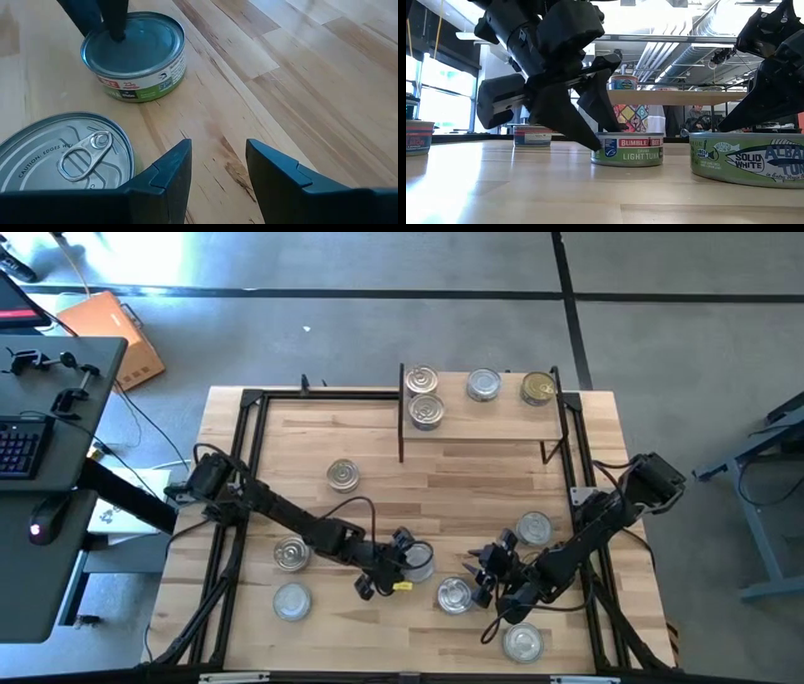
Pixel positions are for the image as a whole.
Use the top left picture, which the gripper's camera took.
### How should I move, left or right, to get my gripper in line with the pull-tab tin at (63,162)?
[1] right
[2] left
2

